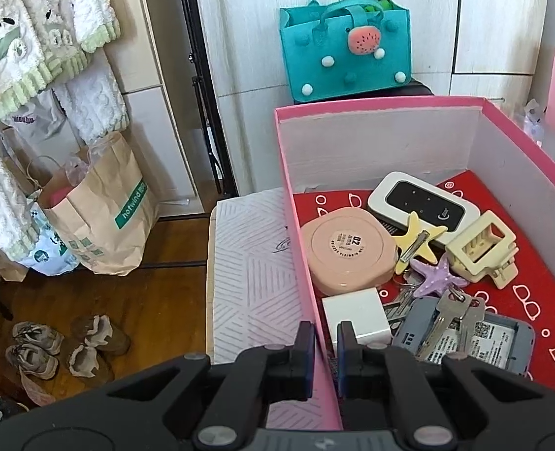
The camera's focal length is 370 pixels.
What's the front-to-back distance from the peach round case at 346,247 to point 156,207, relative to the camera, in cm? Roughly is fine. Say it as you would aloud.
eighty-seven centimetres
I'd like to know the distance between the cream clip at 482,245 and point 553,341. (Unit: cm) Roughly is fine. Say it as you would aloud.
ten centimetres
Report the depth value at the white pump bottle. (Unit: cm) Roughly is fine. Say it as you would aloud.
not in view
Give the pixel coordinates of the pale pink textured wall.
no pale pink textured wall in this image
